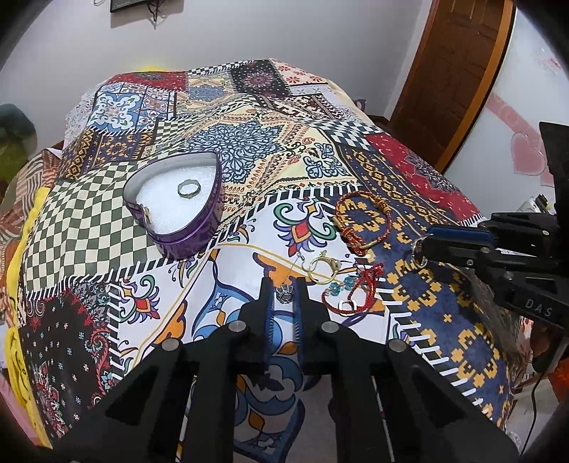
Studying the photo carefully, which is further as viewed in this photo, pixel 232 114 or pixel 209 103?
pixel 209 103

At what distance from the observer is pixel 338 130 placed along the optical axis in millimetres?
280

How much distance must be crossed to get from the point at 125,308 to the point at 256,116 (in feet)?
0.96

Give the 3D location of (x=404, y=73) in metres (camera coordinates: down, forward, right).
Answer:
(-1.450, 1.430, 1.111)

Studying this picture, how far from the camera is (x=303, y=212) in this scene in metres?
0.16

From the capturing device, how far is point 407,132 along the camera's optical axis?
5.473 feet

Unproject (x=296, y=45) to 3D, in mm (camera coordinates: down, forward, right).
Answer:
(-1202, 1060, 72)

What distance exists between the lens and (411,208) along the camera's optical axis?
192 millimetres

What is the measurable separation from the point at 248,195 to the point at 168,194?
0.08m

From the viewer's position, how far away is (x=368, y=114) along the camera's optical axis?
1823mm

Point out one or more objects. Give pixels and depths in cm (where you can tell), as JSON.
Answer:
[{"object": "red-and-gold braided bracelet", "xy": [361, 222]}, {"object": "purple heart-shaped tin", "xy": [177, 210], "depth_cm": 16.9}, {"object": "small silver ring", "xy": [285, 293]}, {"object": "wooden door", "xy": [458, 70]}, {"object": "gold ring", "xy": [317, 271]}, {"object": "patchwork quilt", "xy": [249, 142], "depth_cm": 25.0}]

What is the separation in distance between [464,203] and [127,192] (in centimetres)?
41.4

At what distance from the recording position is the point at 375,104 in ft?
5.69

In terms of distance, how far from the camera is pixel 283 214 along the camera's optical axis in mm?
161

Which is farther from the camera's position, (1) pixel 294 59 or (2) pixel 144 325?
(1) pixel 294 59

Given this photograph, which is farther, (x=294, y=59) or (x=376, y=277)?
(x=294, y=59)

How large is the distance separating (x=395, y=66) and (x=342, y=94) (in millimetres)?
1582

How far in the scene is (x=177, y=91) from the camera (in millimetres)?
447
